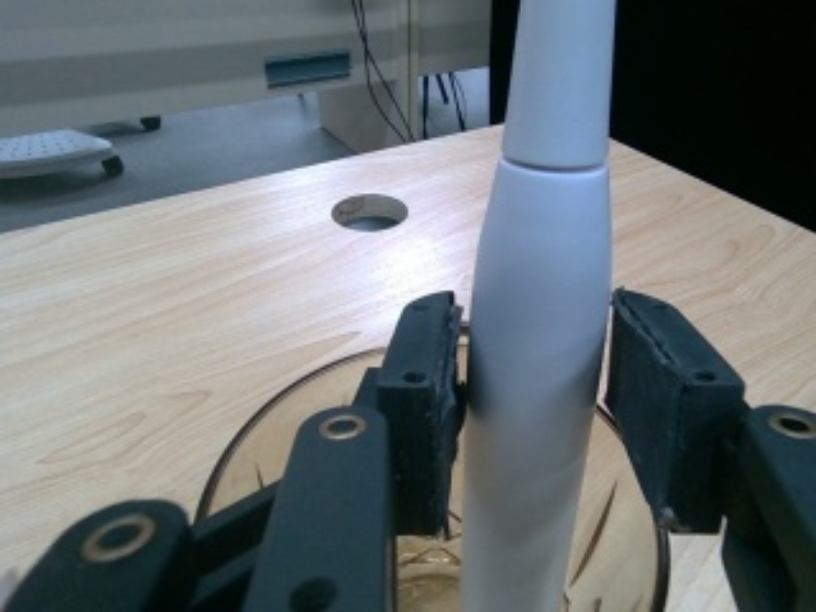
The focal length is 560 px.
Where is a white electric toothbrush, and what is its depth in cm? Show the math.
Location: (541, 279)
Edge pixels: (472, 300), (604, 310)
Apparent span = sqrt((604 - 472)**2 + (310 - 300)**2) = 132 px
Actual span ~ 2.2 cm
Distance = focal length * actual span / apparent span = 560 * 2.2 / 132 = 9.3 cm
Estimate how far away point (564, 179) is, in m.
0.083
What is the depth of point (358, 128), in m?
1.799
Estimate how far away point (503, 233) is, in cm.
8.7
